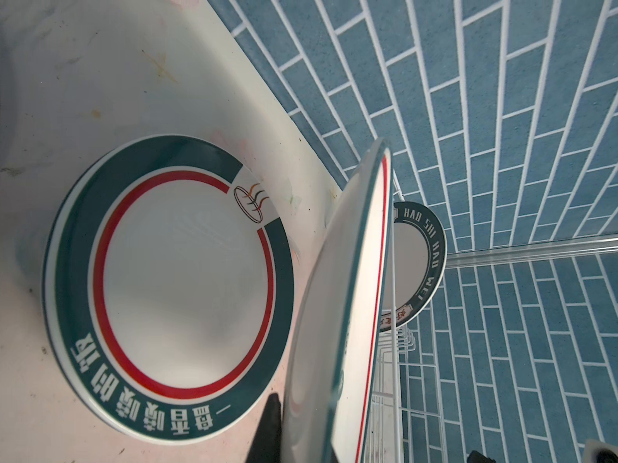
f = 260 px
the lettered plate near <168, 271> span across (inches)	7.7
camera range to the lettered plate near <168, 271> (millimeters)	195
